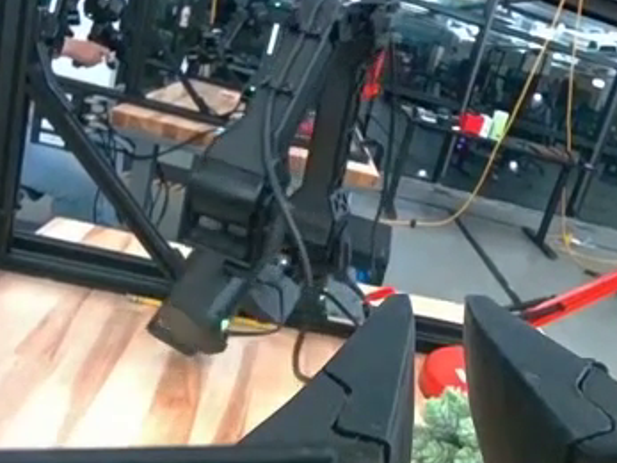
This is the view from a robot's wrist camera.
3D dist the spot at <312, 8> to the spot at <550, 0>: 15.7 ft.
the spot at <600, 109> depth estimate: 15.2 ft.
the spot at <530, 130> to the spot at <600, 109> dist: 2.0 ft.
